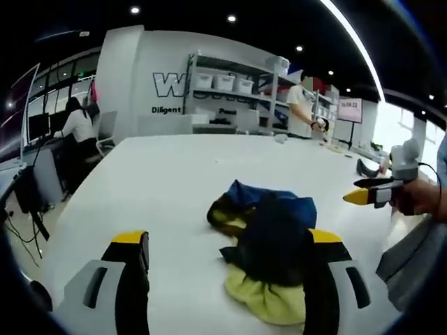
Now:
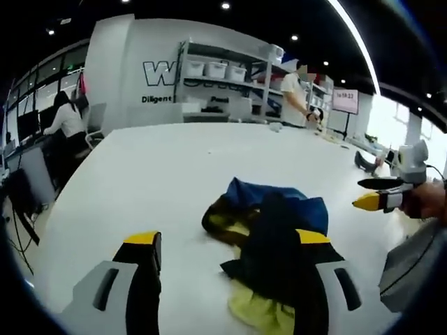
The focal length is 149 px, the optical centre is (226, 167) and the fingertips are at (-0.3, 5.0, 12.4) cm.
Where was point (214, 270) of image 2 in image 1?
[213, 256]
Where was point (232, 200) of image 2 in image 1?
[233, 199]
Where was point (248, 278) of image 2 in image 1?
[244, 263]
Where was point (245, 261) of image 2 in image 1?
[241, 249]
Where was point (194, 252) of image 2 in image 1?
[197, 241]
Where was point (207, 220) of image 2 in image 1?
[211, 215]
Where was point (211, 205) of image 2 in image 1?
[215, 202]
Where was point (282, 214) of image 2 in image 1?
[274, 209]
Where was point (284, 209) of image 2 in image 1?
[277, 206]
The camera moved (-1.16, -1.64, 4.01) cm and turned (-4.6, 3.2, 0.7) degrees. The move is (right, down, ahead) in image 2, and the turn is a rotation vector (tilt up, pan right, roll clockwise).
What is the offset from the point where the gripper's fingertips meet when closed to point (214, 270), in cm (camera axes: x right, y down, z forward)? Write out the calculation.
Same point in image 1: (213, 256)
Lens distortion: too large to triangulate
Depth ≈ 15.2 cm
Right of the camera ≈ -1.6 cm
Down from the camera ≈ 12.8 cm
Offset = (right, down, depth) - fingertips = (-1.6, 12.8, 15.2) - (-0.3, 5.0, 12.4) = (-1.3, 7.8, 2.8) cm
Between the fingers? no
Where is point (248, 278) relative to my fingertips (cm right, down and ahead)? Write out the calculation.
Same point in image 1: (244, 263)
Lens distortion: too large to triangulate
Depth ≈ 13.2 cm
Right of the camera ≈ 2.5 cm
Down from the camera ≈ 12.6 cm
Offset = (right, down, depth) - fingertips = (2.5, 12.6, 13.2) - (-0.3, 5.0, 12.4) = (2.8, 7.6, 0.8) cm
Between the fingers? no
